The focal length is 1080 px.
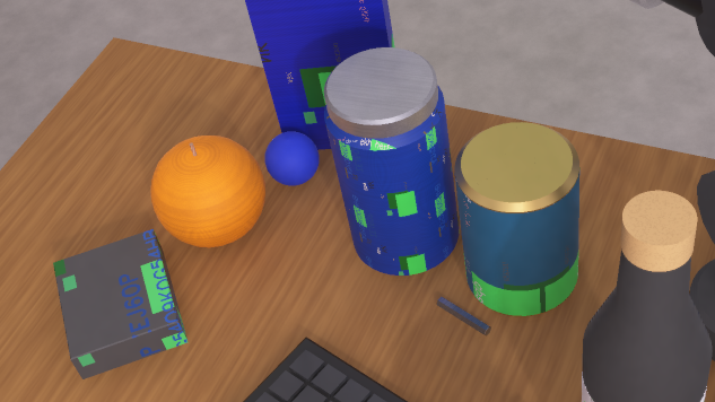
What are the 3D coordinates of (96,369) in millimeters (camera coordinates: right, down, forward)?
(-171, 111, 711)

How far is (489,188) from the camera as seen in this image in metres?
0.63

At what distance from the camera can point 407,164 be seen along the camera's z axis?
649 mm

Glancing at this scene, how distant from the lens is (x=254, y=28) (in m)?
0.74

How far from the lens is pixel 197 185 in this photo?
725mm

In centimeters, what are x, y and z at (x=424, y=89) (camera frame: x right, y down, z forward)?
(3.9, -6.6, 63.8)

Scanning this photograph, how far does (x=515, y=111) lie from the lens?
188.0cm

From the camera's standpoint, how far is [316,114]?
79.9cm

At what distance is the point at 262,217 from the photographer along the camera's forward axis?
789mm

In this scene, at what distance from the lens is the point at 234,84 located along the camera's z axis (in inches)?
35.18

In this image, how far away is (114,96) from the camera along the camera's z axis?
2.969ft

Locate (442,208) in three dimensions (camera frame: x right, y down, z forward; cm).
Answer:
(5.5, 0.5, 69.5)
